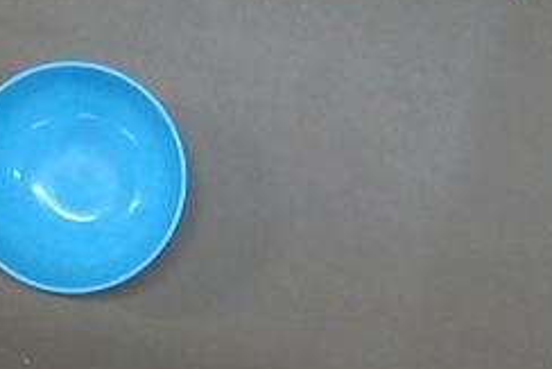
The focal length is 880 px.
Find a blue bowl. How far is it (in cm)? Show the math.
Location: (71, 157)
Edges: (72, 62), (72, 293)
Apparent span = 293 - 62 = 231 px
Real span ~ 13.5 cm
Depth = focal length * real span / apparent span = 880 * 13.5 / 231 = 51.4 cm
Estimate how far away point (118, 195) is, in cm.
54.8
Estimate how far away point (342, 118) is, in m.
0.551
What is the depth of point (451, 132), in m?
0.547
